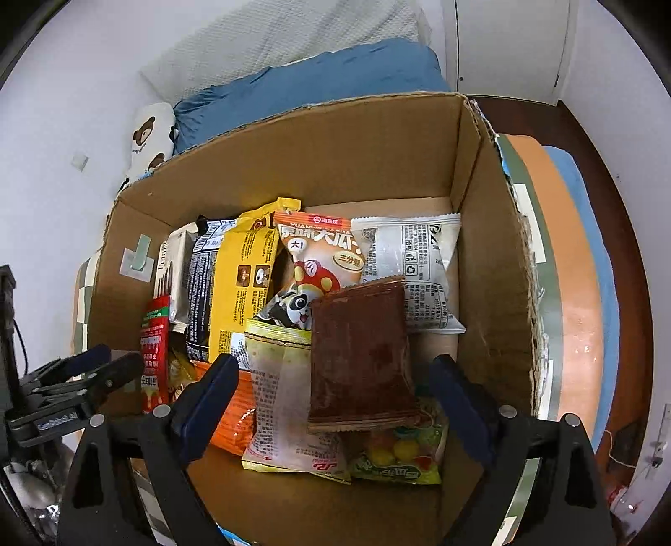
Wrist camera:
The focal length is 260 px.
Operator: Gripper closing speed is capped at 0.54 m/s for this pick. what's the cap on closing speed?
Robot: 0.54 m/s
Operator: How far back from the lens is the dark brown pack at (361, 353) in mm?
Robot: 154 millimeters
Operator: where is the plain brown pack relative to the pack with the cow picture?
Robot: The plain brown pack is next to the pack with the cow picture.
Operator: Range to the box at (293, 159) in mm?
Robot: 181 millimeters
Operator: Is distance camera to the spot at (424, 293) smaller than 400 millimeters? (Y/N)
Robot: Y
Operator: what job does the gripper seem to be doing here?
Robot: picking snack packs from a box
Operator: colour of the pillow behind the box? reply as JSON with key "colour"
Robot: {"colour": "blue"}
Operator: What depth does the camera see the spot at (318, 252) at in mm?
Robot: 199 millimeters
